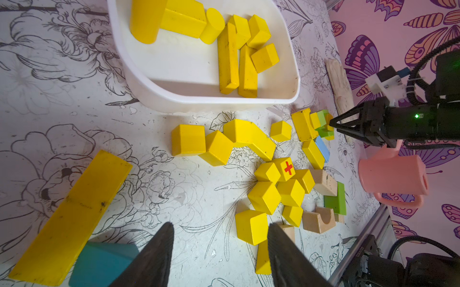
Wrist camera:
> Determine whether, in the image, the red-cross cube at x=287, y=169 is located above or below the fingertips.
above
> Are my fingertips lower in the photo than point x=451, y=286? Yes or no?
no
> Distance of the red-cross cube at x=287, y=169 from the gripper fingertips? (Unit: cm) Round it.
approx. 19 centimetres
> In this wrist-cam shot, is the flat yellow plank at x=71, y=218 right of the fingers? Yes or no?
no
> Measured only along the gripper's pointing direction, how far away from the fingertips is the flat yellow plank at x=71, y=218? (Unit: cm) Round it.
approx. 2 centimetres
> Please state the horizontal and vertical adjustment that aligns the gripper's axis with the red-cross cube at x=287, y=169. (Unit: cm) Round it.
10 centimetres to the right, 6 centimetres down
